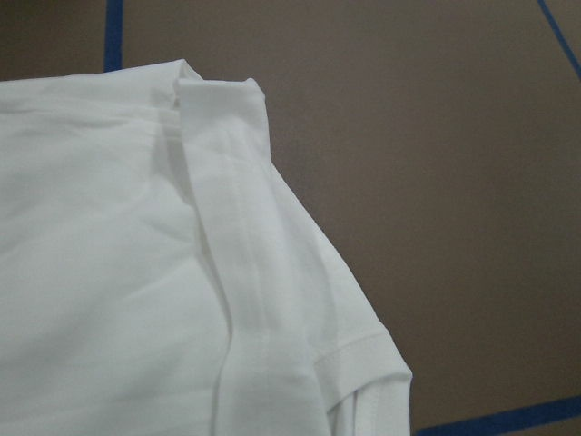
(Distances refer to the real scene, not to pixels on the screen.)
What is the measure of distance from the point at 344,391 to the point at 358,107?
18.5 cm

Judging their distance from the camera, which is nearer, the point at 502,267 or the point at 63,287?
the point at 63,287

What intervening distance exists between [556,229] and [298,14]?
0.243 metres

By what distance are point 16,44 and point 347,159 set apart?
20.8cm

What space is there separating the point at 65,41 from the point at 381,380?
0.265 metres

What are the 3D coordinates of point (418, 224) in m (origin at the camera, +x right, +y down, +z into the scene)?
(0.079, 0.005, 0.261)

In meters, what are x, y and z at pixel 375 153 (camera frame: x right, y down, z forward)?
(0.055, -0.042, 0.278)

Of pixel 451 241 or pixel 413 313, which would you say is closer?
pixel 413 313

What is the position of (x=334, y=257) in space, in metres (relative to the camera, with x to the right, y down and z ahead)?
(0.023, 0.022, 0.229)

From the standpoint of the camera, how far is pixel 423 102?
1.026ft

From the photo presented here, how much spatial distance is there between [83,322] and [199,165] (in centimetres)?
9.5

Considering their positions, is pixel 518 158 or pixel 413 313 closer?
pixel 413 313

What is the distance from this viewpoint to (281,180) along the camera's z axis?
0.801 feet

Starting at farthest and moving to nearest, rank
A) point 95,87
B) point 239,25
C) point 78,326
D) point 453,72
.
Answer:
point 453,72, point 239,25, point 95,87, point 78,326

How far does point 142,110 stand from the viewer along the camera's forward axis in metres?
0.244

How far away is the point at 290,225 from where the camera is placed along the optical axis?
23.0 cm

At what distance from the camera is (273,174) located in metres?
0.244

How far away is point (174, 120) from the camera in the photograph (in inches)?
9.70

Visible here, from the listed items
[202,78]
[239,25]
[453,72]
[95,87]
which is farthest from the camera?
[453,72]

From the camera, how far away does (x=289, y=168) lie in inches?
10.04

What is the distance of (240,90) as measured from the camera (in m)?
0.243

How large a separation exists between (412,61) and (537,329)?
21.2 cm

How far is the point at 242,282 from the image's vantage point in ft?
0.693
